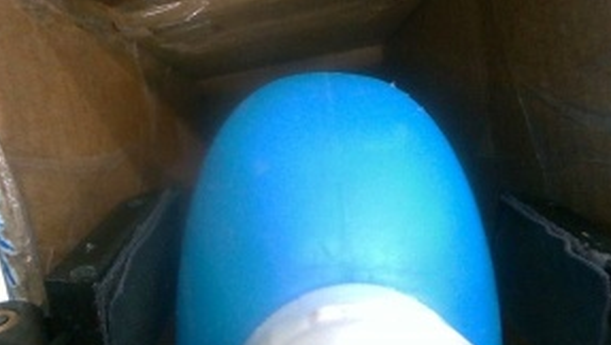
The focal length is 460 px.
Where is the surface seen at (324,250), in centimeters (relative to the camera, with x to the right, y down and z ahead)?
(0.3, 1.2, 7.4)

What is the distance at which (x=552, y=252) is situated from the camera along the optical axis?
0.08 meters

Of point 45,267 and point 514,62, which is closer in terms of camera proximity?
point 45,267

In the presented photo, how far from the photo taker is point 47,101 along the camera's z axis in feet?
0.27

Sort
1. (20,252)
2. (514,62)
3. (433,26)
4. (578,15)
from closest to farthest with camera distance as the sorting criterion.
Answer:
(20,252)
(578,15)
(514,62)
(433,26)

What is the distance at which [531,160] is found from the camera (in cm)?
9.1

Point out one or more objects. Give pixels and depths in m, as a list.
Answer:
- blue bottle [339,218]: 0.076 m

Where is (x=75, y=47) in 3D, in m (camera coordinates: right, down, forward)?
(-0.049, -0.027, 0.097)

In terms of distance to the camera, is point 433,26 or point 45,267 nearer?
point 45,267

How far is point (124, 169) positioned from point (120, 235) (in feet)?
0.08

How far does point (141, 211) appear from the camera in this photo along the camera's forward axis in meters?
0.08

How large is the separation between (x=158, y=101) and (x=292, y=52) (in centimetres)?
7.3

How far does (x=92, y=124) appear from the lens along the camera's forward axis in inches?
3.89

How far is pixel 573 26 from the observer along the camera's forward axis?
8.5 centimetres

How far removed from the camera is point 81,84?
0.10 m

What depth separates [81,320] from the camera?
6.2 centimetres
